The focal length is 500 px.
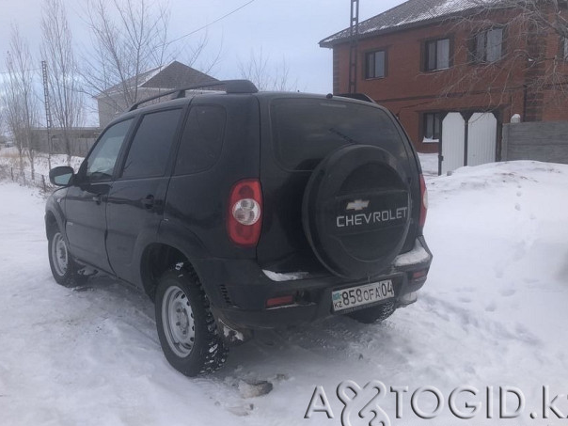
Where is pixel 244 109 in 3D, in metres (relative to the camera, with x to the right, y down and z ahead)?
(-0.24, -0.64, 3.06)

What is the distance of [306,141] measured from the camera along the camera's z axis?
3.11 meters

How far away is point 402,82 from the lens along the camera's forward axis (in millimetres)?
23065

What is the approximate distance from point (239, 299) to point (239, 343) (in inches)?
16.0

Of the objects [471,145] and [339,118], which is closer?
[339,118]

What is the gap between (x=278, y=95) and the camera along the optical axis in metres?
3.20

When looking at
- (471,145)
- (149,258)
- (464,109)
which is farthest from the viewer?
(464,109)

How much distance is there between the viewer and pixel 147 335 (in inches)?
158

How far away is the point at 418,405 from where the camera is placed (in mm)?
2939

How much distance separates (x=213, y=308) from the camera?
308 cm

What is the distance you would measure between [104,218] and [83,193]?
2.06 ft

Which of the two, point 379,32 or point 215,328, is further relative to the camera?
point 379,32

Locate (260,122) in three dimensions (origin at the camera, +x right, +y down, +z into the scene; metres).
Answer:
(-0.14, -0.54, 3.00)

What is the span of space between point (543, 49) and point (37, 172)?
24.2 metres

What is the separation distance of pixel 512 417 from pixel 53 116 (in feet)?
65.2

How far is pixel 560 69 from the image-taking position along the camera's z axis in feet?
56.6

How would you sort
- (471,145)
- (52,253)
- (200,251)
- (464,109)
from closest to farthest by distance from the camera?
(200,251) < (52,253) < (471,145) < (464,109)

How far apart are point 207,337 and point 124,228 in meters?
1.21

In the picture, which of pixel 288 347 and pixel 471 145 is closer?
pixel 288 347

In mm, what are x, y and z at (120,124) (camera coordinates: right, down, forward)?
(-1446, -783, 4401)

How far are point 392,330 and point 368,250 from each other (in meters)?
1.25

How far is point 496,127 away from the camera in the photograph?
1736 centimetres

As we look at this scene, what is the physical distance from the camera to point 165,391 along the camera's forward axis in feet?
10.1
